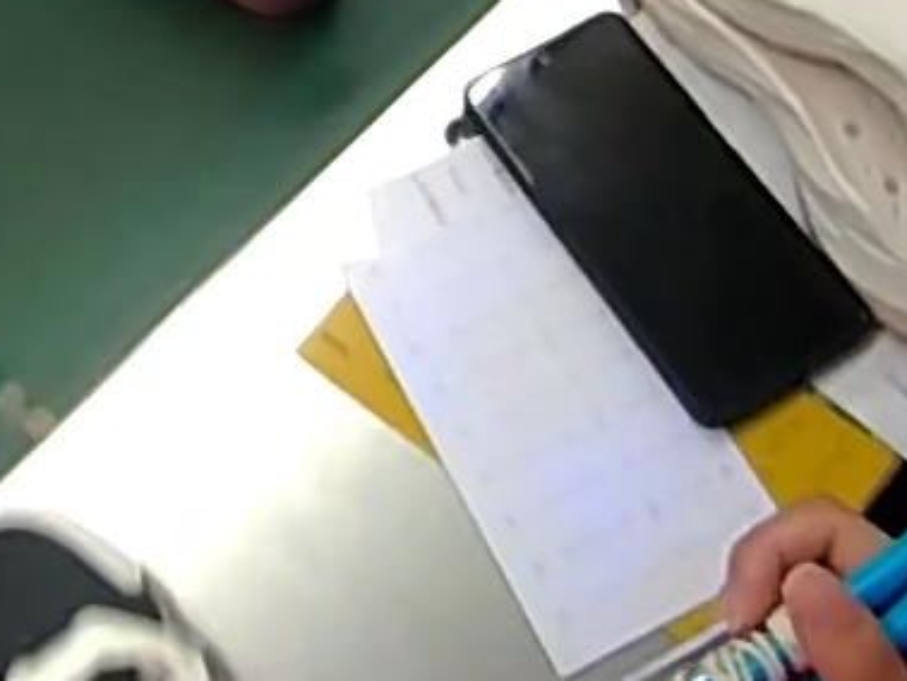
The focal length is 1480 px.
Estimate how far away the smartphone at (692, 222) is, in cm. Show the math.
Edge pixels: (532, 49), (803, 393)
Real span across the view ≈ 16.8 cm
Apparent span = sqrt((803 - 532)^2 + (393 - 49)^2) = 438 px
Distance from the camera = focal length * real span / apparent span = 1480 * 16.8 / 438 = 56.8 cm
